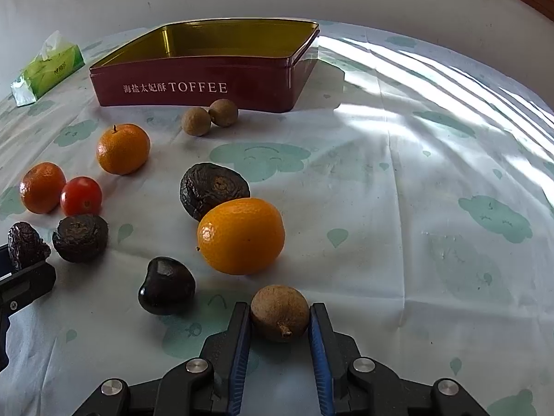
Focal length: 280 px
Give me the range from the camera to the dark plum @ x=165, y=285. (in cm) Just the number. 11.8
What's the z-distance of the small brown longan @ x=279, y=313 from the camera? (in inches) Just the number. 4.3
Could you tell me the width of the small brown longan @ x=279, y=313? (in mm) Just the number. 24
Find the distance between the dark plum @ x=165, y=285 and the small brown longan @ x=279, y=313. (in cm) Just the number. 5.2
